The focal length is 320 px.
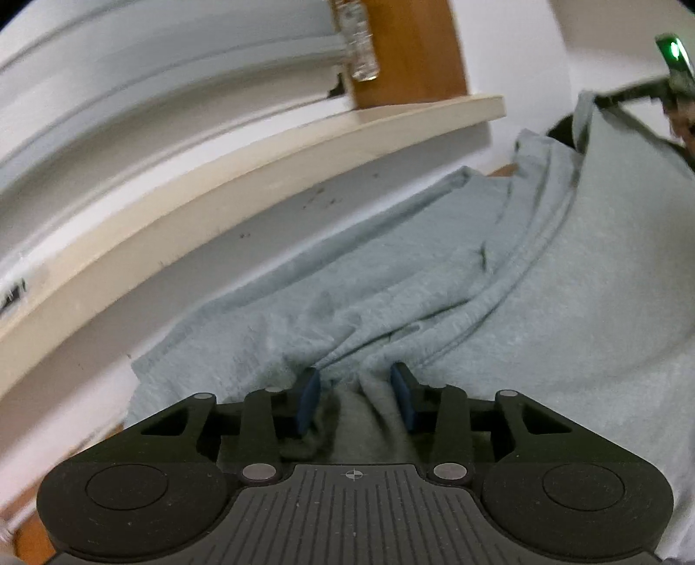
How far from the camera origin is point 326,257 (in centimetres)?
24.8

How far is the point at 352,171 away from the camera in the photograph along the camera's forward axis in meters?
0.256

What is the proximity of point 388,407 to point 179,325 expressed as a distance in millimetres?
140

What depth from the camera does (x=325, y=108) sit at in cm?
31.2

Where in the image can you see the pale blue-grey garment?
(435, 270)

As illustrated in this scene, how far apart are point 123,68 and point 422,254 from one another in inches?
11.08

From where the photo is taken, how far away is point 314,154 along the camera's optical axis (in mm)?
187

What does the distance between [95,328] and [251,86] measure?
24.8 cm

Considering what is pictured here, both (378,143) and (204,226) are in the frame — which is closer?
(204,226)

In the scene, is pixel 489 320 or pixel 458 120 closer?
pixel 489 320

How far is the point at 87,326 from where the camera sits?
160 millimetres

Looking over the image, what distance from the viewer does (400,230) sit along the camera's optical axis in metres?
0.271

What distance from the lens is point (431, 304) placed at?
186mm

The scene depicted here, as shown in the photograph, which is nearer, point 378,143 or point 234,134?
point 378,143

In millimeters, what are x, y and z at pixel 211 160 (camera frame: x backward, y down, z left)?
(-259, -125, 132)

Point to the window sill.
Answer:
(261,174)

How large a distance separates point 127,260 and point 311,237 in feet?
0.482

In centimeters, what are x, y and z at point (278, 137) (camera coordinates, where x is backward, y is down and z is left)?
(-26.3, -14.4, 6.9)

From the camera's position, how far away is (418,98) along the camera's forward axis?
273mm
